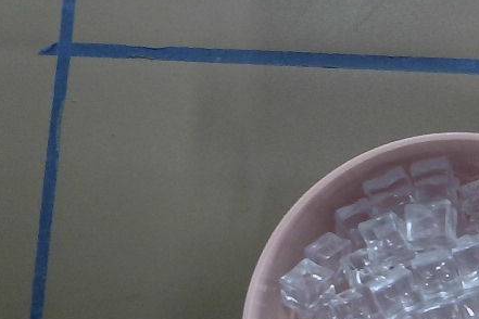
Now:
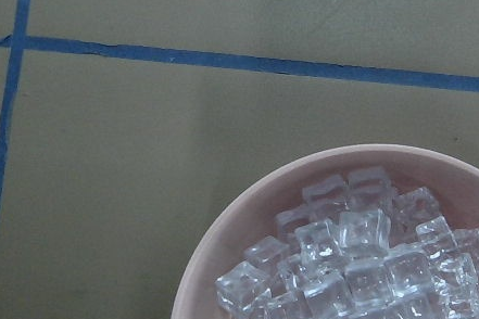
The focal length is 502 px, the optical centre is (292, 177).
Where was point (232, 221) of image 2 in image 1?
[298, 218]
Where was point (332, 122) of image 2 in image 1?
[384, 114]
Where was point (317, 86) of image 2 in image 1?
[366, 79]
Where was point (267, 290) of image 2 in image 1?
[331, 287]
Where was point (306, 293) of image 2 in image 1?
[373, 289]
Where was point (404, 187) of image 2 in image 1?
[467, 177]
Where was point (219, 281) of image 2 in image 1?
[283, 280]
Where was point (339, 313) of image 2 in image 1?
[405, 307]
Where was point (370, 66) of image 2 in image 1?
[420, 56]
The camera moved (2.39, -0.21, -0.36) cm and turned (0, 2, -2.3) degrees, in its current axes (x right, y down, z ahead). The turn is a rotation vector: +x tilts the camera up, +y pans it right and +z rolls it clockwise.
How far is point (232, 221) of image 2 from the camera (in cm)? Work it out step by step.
Match in image 1: (298, 218)
Lens distortion: small
Corrected for the turn = (298, 218) rotated by (0, -2, 2.3) degrees = (279, 218)
Disparity in x = 279 - 232 = 47 px
Pixels from centre = 279 - 292 = -13 px
Depth = (focal length · move right - pixels from centre · move ahead) / disparity = (502 · 2.39 - (-13) · (-0.36)) / 47 = (1199.78 - 4.68) / 47 = 1195.1 / 47 = 25.4 cm
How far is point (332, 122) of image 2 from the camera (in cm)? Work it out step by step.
Match in image 1: (384, 114)
Lens distortion: small
Corrected for the turn = (384, 114) rotated by (0, -2, 2.3) degrees = (368, 118)
Disparity in x = 368 - 332 = 36 px
Pixels from centre = 368 - 292 = 76 px
Depth = (focal length · move right - pixels from centre · move ahead) / disparity = (502 · 2.39 - 76 · (-0.36)) / 36 = (1199.78 - (-27.36)) / 36 = 1227.14 / 36 = 34.1 cm
